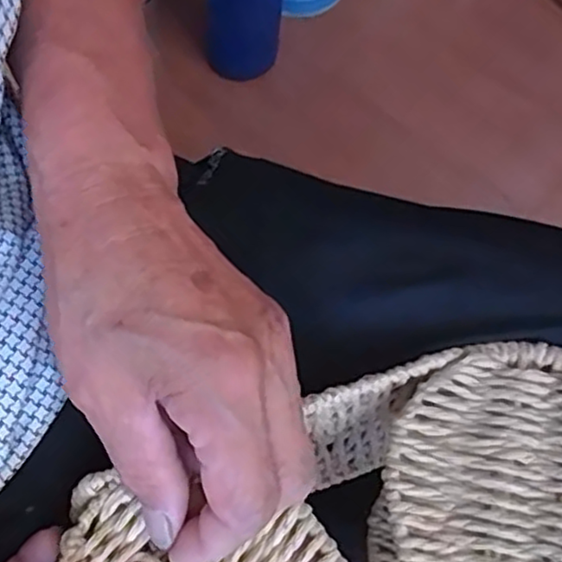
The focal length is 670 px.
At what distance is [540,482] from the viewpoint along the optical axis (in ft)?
0.924

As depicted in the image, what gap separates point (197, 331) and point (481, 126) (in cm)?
93.9

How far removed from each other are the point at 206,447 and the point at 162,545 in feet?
0.203

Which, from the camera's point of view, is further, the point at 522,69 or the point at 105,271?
the point at 522,69

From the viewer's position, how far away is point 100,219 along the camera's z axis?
0.230 m

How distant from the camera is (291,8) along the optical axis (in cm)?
108.8

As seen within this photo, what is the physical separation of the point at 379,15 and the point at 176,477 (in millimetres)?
1047

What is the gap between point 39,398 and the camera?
0.287 meters

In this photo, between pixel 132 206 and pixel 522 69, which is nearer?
pixel 132 206

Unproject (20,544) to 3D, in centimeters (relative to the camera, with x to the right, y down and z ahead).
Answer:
(-12.3, 12.5, 29.3)

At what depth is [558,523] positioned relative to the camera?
0.893 feet

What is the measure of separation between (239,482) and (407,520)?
0.293ft

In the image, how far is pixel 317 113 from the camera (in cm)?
107.8

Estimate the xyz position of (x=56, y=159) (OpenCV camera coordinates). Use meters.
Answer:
(-0.083, -0.044, 0.242)

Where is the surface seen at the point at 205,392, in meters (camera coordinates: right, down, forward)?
(-0.026, 0.037, 0.214)

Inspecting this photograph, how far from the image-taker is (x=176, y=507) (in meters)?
0.246

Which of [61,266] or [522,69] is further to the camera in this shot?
[522,69]

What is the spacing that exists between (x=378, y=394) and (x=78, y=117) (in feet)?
0.583

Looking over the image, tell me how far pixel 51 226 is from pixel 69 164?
0.077ft

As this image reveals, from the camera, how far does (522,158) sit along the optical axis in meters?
1.066

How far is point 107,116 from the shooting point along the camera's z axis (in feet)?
0.840
